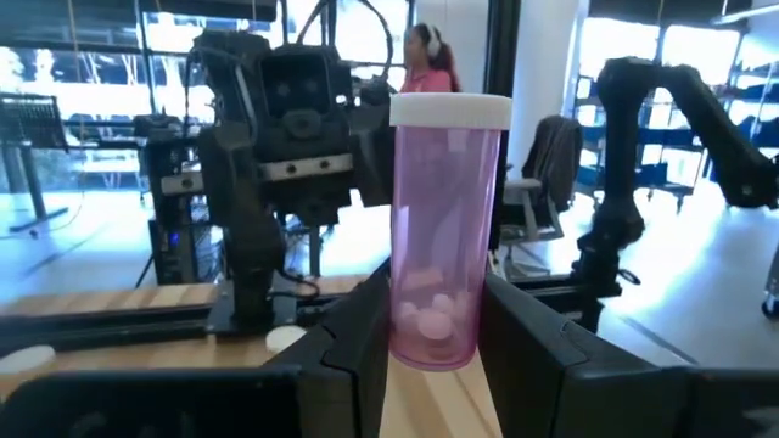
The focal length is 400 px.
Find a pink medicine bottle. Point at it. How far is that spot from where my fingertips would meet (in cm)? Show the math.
Where the fingertips would meet: at (430, 291), depth ≈ 11.0 cm
Pink medicine bottle: at (444, 231), depth ≈ 9.2 cm
Forward = object depth - fingertip depth = 9.2 - 11.0 = -1.8 cm
Right of the fingertips ≈ 0.2 cm
Down from the fingertips ≈ -1.7 cm
Total distance = sqrt(forward^2 + right^2 + down^2) = sqrt((-1.8)^2 + 0.2^2 + (-1.7)^2) = 2.5 cm
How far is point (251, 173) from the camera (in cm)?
22.3
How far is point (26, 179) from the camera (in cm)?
337.9
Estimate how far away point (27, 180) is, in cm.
338.3
